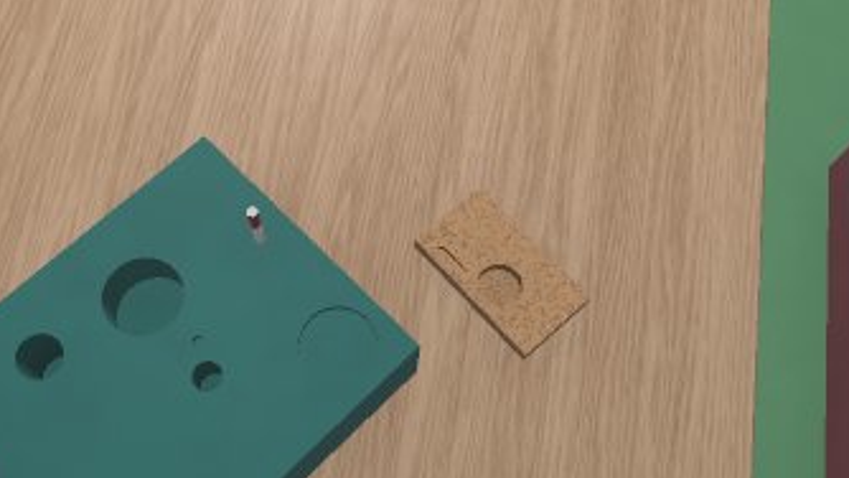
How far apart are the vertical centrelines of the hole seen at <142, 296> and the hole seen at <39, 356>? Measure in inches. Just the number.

2.4

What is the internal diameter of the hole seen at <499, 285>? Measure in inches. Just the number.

1.0

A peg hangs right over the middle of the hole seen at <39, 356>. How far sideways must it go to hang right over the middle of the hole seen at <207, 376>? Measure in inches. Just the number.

3.4

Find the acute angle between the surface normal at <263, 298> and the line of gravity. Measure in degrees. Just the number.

0

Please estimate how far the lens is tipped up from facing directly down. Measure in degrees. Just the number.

23

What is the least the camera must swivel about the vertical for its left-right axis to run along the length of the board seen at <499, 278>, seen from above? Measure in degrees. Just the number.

48

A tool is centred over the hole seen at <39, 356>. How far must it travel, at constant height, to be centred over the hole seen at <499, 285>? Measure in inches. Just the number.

9.8

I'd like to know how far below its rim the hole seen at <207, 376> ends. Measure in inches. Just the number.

1.0

